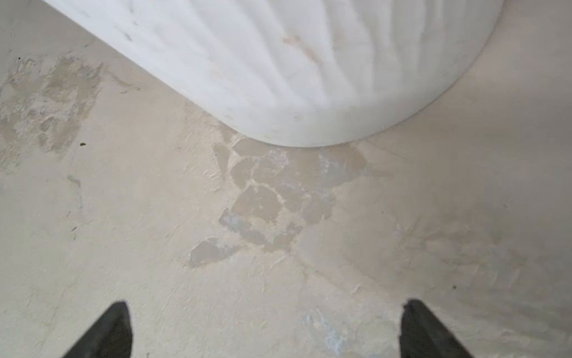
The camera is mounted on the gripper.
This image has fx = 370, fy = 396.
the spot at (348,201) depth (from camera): 204 mm
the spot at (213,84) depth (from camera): 145 mm
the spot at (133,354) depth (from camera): 226 mm
